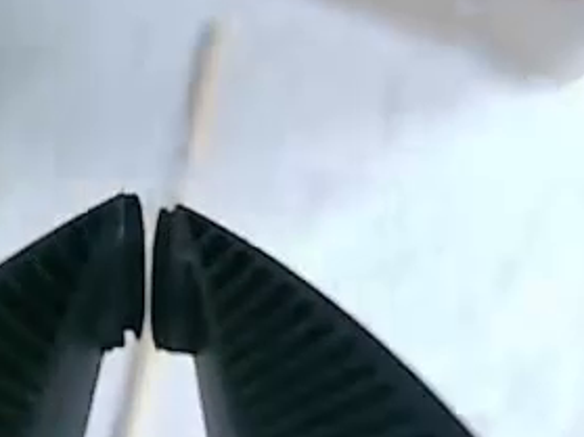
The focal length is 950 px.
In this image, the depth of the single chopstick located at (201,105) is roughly 26.4 cm.
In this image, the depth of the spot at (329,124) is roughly 26.8 cm.
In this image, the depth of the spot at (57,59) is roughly 26.1 cm.
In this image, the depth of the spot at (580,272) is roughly 27.1 cm.
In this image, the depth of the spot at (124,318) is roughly 12.8 cm.
